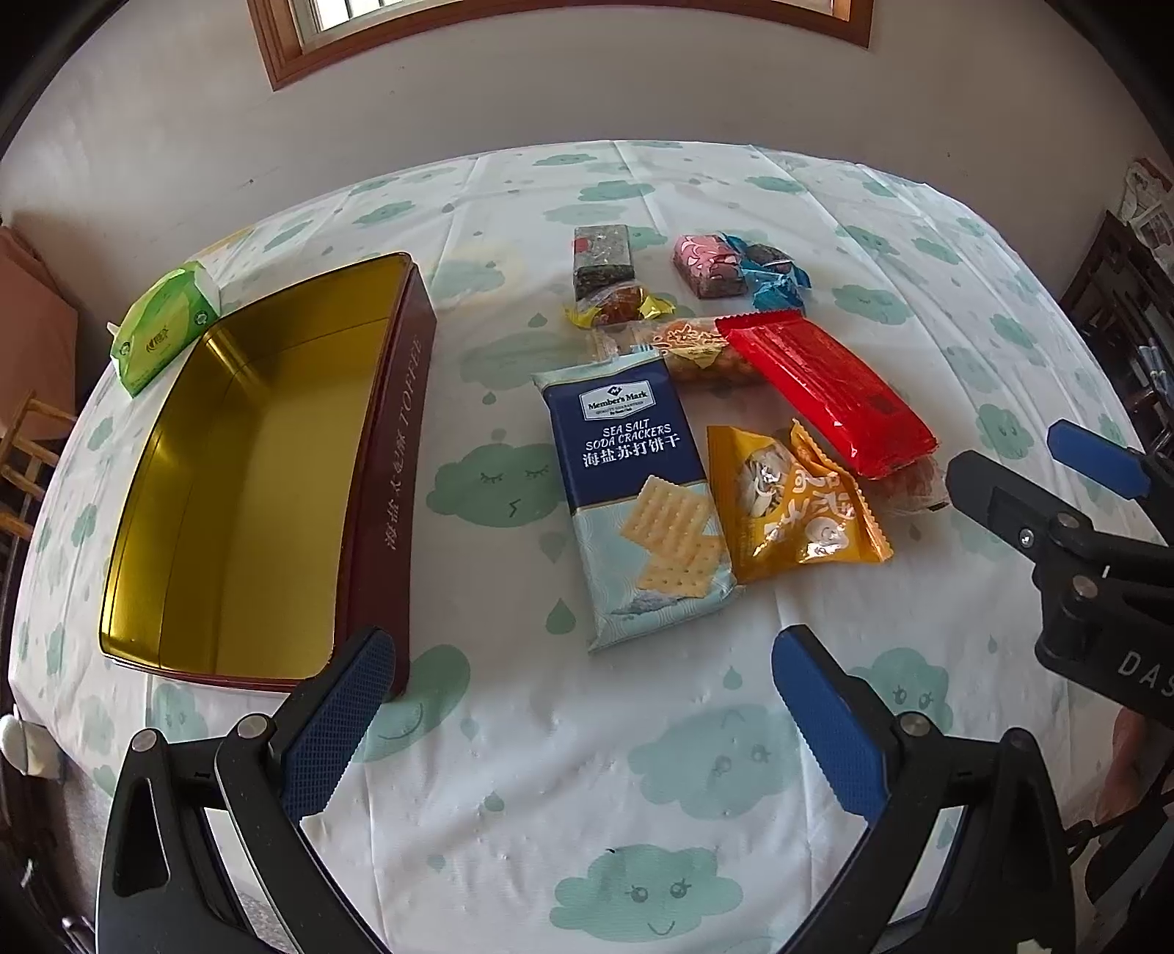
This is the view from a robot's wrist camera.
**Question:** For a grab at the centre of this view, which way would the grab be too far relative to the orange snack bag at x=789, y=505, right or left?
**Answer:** left

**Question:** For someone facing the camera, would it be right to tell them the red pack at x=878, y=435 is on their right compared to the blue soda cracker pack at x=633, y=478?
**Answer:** no

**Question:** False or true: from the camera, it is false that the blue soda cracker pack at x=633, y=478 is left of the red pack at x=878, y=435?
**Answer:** false

